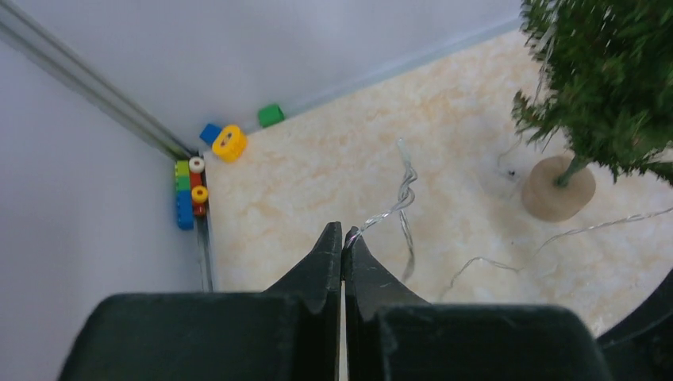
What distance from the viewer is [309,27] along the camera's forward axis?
53.2 centimetres

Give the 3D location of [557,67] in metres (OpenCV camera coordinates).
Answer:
(0.153, -0.087, 0.240)

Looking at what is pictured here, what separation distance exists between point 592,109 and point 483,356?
25.8 centimetres

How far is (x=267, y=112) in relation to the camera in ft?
2.10

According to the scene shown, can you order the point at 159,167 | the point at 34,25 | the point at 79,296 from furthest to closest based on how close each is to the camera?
the point at 159,167 → the point at 34,25 → the point at 79,296

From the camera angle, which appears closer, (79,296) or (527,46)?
(79,296)

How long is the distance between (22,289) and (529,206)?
22.48 inches

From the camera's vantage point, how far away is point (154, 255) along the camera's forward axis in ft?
1.66

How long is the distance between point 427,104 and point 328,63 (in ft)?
0.61

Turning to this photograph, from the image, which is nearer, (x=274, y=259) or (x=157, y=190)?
(x=274, y=259)

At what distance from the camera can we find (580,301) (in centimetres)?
41.4

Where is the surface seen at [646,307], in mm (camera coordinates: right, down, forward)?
(202, 78, 226)

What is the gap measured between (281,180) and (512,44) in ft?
1.52

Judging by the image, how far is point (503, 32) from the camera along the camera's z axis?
23.78 inches

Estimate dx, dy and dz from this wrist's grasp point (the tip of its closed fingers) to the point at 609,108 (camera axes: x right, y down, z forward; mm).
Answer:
(168, -71, 64)

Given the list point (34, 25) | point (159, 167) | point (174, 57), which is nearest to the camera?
point (34, 25)

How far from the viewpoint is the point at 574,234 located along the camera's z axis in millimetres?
446

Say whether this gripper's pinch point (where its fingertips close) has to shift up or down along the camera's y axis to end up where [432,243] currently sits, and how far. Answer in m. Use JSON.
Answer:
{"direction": "down", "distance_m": 0.055}

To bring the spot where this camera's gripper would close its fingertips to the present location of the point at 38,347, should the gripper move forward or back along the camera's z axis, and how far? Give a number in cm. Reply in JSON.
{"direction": "forward", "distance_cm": 15.9}

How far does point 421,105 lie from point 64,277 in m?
0.54

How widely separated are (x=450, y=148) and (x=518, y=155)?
0.323ft

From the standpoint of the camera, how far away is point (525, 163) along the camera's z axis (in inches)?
19.65

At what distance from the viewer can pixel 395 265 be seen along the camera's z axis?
0.48 m

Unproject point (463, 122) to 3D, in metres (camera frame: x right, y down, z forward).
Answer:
(0.195, -0.109, 0.550)

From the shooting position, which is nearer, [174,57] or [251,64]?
[174,57]

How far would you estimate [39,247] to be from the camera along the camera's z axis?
344 millimetres

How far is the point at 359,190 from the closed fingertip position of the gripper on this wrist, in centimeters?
39.7
